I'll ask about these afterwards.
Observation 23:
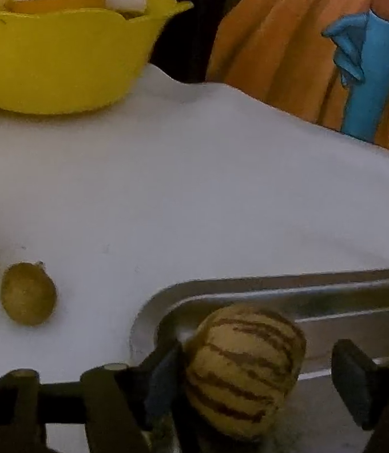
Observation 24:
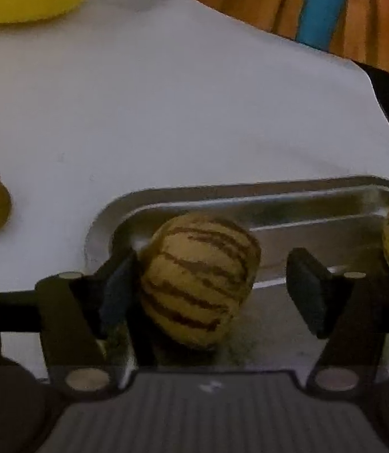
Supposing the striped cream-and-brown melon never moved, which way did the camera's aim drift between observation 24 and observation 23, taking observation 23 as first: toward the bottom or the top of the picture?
the bottom
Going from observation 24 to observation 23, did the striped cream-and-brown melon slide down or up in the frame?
down
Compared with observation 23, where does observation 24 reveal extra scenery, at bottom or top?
bottom
